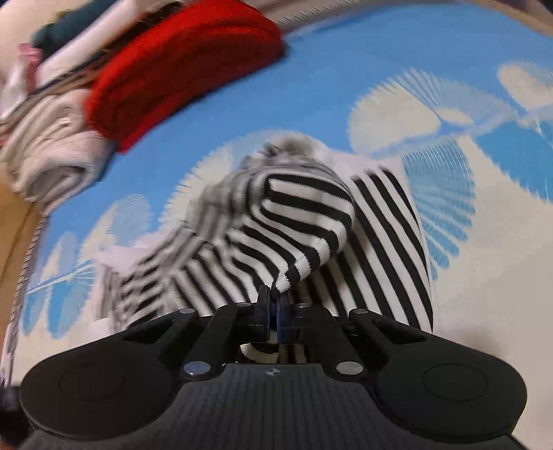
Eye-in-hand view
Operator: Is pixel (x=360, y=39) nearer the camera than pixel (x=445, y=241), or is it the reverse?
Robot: Pixel (x=445, y=241).
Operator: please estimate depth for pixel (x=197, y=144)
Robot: 0.486 m.
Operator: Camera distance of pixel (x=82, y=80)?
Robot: 0.542 m.
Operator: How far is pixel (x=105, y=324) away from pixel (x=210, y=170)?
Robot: 0.313 m.
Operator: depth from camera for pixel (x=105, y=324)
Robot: 0.334 m.
